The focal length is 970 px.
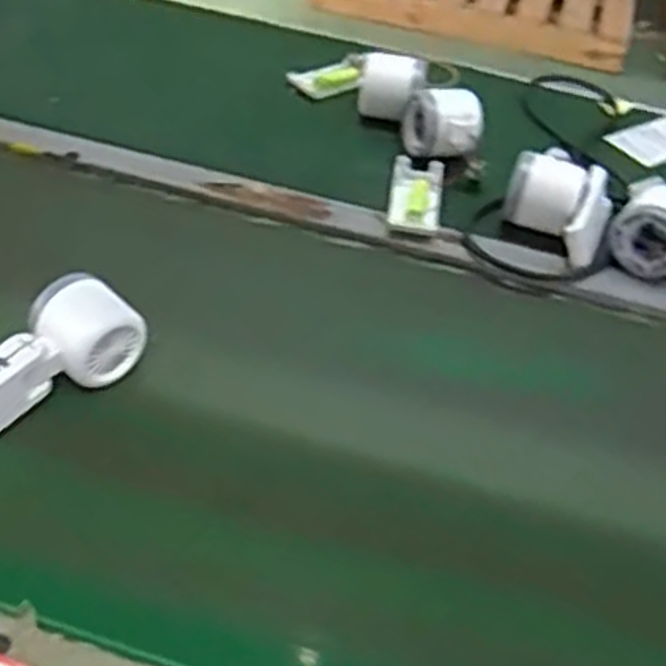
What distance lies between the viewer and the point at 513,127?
0.938 metres

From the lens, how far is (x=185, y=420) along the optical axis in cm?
63.1

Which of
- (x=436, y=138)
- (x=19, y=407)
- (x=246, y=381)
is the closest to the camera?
(x=19, y=407)

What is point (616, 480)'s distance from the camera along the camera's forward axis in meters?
0.647

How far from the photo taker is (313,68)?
3.179 feet

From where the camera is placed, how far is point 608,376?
73.7 cm

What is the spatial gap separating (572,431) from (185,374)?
0.267 meters

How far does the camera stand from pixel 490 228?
0.820 metres

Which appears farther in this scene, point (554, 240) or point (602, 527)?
point (554, 240)

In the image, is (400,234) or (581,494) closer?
(581,494)

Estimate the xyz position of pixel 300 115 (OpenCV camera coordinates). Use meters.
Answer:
(-0.031, -0.206, 0.923)

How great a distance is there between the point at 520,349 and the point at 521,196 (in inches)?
5.45

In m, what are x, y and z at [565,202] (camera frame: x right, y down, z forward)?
(0.185, -0.103, 0.781)

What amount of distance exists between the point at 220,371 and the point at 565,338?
0.268 metres

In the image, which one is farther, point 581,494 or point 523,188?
point 523,188

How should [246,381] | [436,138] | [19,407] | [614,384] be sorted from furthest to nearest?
[436,138] > [614,384] > [246,381] > [19,407]

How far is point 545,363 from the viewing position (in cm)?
72.7

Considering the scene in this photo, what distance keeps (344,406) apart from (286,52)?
18.24 inches

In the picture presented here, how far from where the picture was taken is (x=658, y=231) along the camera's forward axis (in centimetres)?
76.5

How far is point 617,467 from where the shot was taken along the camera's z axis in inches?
26.04

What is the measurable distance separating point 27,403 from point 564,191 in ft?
1.469

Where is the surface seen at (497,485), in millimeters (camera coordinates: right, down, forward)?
(106, 98, 627)

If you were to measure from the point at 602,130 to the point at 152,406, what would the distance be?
1.882ft
